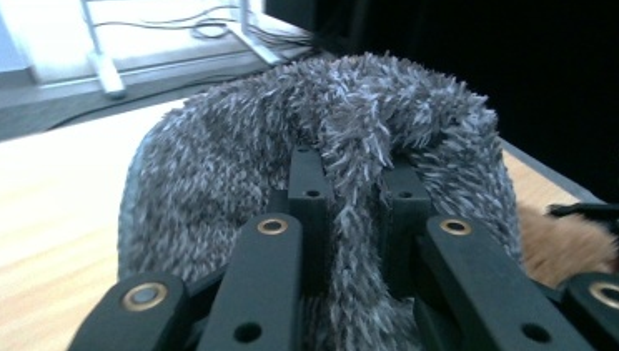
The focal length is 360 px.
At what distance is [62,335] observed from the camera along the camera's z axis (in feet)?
0.859

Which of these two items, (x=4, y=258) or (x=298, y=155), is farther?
(x=4, y=258)

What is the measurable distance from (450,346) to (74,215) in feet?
1.201

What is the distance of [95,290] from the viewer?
288 mm

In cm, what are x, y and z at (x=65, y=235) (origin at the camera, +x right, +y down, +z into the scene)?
(-21.3, 5.3, 32.1)

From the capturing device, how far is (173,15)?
2070mm

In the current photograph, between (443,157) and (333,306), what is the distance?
54 mm

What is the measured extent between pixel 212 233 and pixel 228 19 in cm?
236.4

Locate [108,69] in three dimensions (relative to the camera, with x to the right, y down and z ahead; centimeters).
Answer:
(-91.1, -48.5, 167.0)

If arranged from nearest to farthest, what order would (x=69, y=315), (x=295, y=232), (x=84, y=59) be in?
(x=295, y=232) < (x=69, y=315) < (x=84, y=59)

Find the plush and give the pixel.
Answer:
(561, 247)

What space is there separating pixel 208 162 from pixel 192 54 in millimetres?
1988

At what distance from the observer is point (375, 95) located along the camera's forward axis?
0.102 metres

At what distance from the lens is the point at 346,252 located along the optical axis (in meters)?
0.085

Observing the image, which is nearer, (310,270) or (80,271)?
(310,270)

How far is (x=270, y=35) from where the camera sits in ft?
7.180

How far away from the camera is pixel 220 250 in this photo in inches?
4.33

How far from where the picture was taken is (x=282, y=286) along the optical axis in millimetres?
60
